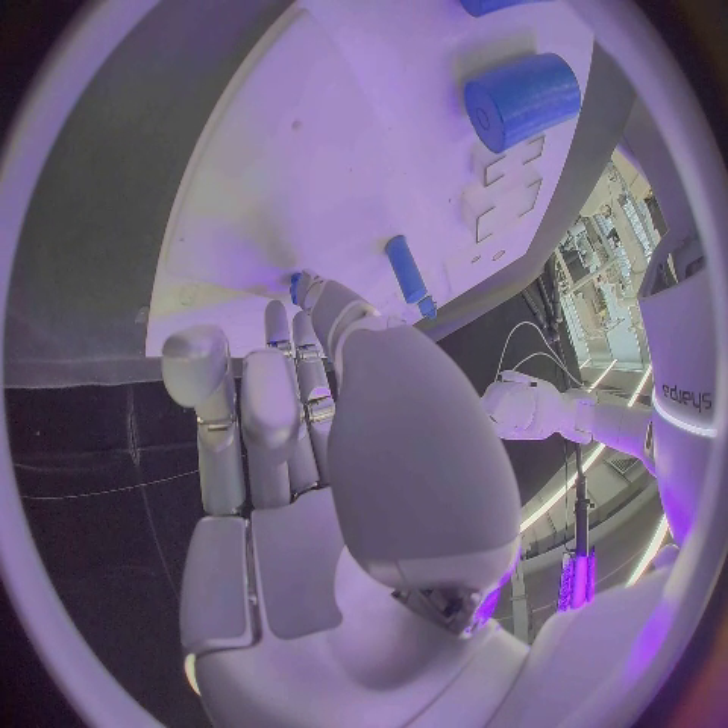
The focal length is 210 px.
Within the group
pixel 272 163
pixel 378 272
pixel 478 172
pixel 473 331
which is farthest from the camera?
pixel 473 331

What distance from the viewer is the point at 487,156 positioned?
0.303 ft

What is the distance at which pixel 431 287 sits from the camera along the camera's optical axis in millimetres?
262

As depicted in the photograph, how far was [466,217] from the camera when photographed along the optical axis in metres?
0.145

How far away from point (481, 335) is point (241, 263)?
80.1 cm

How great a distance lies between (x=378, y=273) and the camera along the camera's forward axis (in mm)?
193

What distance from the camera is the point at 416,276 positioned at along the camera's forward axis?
12.9cm

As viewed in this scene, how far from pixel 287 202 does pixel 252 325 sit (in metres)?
0.117

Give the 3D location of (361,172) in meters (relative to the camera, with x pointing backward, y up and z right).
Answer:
(-0.095, 0.085, 0.003)

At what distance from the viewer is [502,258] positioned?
25.7 centimetres

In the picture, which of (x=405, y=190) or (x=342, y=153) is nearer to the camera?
(x=342, y=153)

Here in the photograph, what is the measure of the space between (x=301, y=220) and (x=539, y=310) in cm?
87.5

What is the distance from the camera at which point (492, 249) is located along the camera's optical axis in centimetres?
21.7

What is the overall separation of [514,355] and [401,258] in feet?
2.519

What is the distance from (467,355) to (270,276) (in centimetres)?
76.7

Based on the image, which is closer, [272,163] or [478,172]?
[272,163]

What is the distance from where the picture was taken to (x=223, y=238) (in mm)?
95

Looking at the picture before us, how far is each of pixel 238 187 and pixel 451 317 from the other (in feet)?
1.685

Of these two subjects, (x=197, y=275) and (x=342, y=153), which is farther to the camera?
(x=197, y=275)

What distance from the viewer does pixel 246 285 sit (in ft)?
0.449

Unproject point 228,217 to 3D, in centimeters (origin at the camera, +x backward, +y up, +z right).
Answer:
(-8.6, 6.2, -6.8)

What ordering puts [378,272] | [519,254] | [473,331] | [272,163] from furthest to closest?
[473,331] → [519,254] → [378,272] → [272,163]

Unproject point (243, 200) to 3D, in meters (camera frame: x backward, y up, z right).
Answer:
(-0.083, 0.066, -0.058)
